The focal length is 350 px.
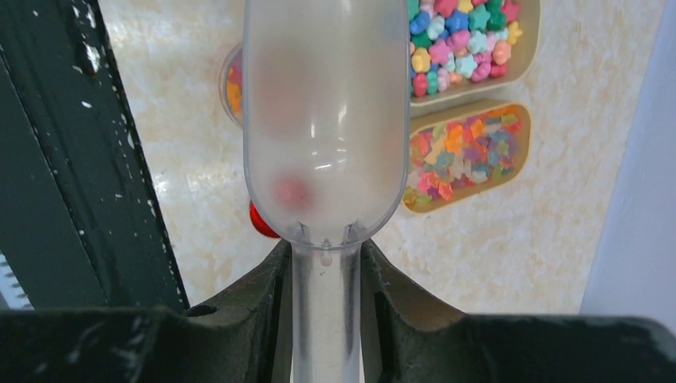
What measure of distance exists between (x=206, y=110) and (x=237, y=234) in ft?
0.422

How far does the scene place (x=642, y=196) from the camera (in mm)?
593

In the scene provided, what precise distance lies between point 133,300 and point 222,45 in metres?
0.256

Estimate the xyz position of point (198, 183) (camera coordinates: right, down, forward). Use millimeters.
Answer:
(-132, -10, 324)

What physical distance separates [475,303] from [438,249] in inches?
6.15

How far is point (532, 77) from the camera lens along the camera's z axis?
0.442m

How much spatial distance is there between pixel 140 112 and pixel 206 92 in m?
0.056

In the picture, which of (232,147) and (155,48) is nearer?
(155,48)

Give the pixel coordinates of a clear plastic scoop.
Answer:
[325,119]

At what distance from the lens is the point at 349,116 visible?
11.6 cm

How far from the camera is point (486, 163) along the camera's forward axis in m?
0.426

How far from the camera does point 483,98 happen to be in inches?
16.54

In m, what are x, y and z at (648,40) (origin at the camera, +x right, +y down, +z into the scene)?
(0.460, -0.227, 0.506)

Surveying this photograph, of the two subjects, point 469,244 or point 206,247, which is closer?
point 206,247

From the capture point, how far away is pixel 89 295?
12.38 inches

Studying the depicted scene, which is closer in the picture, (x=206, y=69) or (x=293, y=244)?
(x=293, y=244)

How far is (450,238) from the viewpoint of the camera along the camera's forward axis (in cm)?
48.6

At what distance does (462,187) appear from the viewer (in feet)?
1.399
